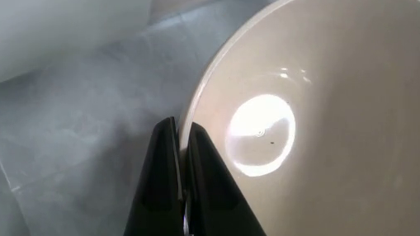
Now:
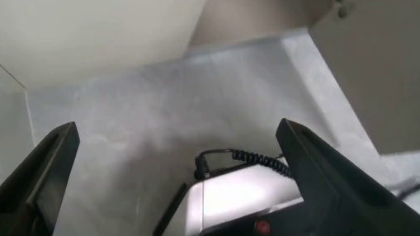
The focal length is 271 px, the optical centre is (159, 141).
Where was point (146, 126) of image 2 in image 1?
[117, 111]
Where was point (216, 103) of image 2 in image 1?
[193, 73]
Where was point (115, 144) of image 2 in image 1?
[86, 137]
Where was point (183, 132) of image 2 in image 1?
[159, 112]
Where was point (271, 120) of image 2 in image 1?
hidden
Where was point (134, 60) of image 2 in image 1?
[86, 42]
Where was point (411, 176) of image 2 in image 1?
hidden
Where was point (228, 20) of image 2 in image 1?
out of view
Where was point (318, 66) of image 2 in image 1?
hidden
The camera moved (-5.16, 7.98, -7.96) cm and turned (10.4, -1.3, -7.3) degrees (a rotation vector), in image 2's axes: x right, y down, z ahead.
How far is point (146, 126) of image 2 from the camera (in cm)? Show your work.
In image 1: (117, 111)
Lens distortion: small
Without the rotation = (117, 111) rotated by (-10.4, 1.3, 7.3) degrees = (124, 156)
Shift in y = 156 - 126 = 30 px
Pixels from centre = 156 - 141 = 15 px
Depth = (focal length * move down - pixels from centre * move ahead) / shift = (271 * 7.98 - 15 * (-7.96)) / 30 = (2162.58 - (-119.4)) / 30 = 2281.98 / 30 = 76.1 cm
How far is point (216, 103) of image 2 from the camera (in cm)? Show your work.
In image 1: (193, 73)
Lens distortion: small
Without the rotation = (193, 73) rotated by (-10.4, 1.3, 7.3) degrees = (203, 128)
Shift in y = 128 - 103 = 25 px
Pixels from centre = 128 - 141 = -13 px
Depth = (focal length * move down - pixels from centre * move ahead) / shift = (271 * 7.98 - (-13) * (-7.96)) / 25 = (2162.58 - 103.48) / 25 = 2059.1 / 25 = 82.4 cm
